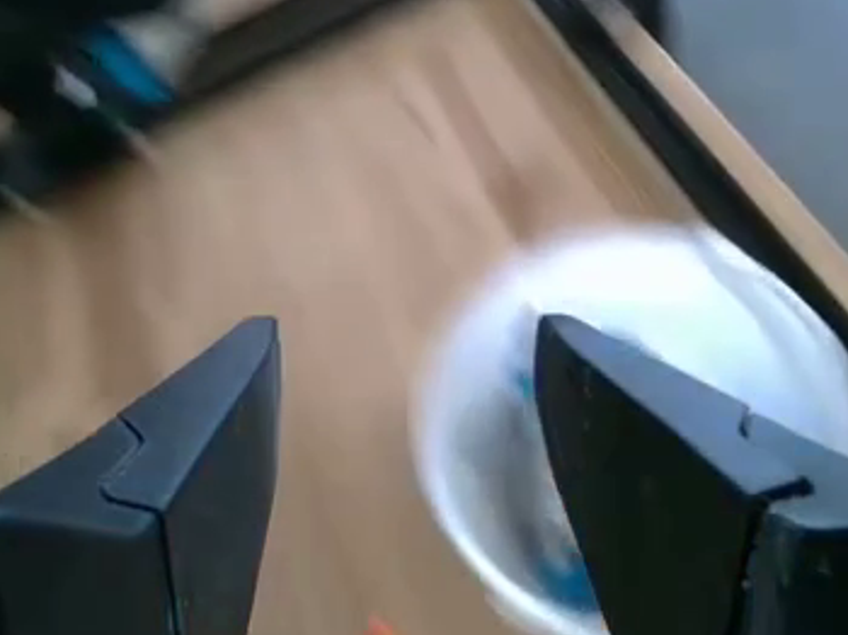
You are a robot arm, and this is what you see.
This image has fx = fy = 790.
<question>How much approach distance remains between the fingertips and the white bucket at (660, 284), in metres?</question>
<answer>Approx. 0.20 metres.</answer>
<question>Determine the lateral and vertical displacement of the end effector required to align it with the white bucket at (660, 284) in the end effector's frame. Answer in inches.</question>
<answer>Right: 5 inches, down: 3 inches.</answer>
